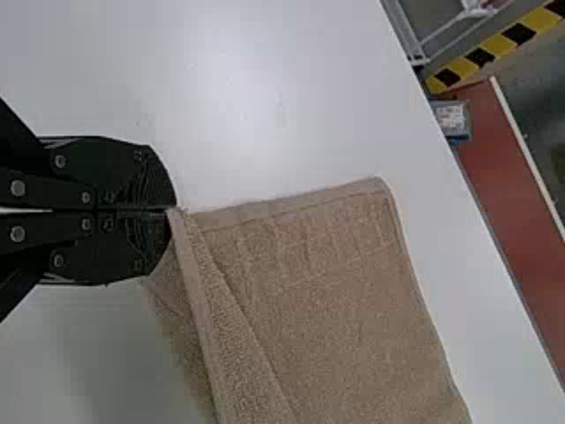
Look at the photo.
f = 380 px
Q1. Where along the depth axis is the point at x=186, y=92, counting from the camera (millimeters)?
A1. It's about 297 millimeters away.

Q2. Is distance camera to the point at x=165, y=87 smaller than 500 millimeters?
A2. yes

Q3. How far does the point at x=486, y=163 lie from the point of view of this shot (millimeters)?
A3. Depth: 2221 millimeters.

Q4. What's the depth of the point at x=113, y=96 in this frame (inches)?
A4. 10.5 inches or so.

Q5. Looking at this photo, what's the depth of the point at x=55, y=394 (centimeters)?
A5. The camera is 20.7 centimeters from the point at x=55, y=394.

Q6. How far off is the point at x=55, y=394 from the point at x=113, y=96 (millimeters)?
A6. Close to 186 millimeters.

